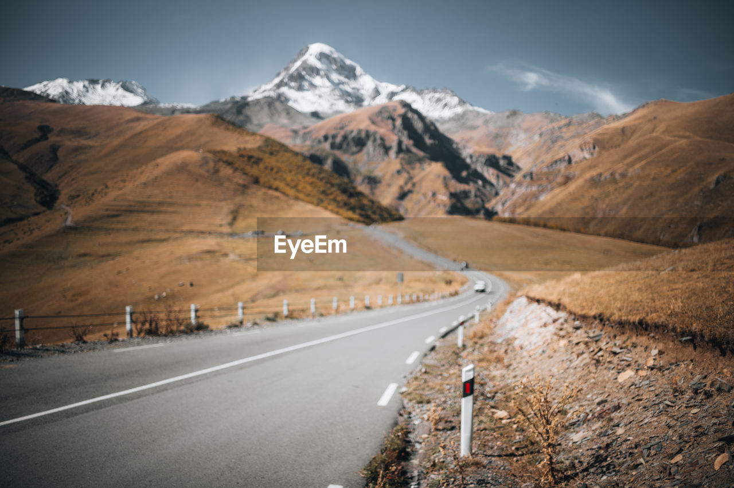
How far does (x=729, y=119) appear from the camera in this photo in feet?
103

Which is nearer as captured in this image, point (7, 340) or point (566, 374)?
point (566, 374)

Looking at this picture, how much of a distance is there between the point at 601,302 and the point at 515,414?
311 centimetres

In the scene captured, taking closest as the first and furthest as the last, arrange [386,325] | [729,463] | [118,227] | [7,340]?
[729,463] < [7,340] < [386,325] < [118,227]

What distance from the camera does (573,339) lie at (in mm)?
6242

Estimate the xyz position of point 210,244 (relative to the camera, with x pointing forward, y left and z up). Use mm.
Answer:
(62281, 29239, -53)

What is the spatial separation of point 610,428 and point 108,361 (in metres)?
10.0

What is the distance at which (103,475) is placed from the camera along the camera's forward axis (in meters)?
3.55

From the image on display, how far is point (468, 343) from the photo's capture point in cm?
1132

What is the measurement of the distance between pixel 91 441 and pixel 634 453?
19.9 ft

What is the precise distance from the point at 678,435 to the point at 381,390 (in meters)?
4.74

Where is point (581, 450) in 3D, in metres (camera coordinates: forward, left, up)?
(3.53, -2.26, -2.18)

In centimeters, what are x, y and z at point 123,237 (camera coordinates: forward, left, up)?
(7094, 5169, 140)

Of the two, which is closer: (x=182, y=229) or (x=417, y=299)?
(x=417, y=299)

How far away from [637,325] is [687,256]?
5265 mm

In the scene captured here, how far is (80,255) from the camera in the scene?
61.8 metres

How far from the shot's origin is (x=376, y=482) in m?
3.59

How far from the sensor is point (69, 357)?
8508 millimetres

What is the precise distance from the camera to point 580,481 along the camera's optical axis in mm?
3051

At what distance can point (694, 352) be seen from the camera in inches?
151

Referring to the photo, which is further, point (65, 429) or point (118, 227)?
point (118, 227)

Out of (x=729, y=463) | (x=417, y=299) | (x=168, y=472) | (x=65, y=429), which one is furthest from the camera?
(x=417, y=299)

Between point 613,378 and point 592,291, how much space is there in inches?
149
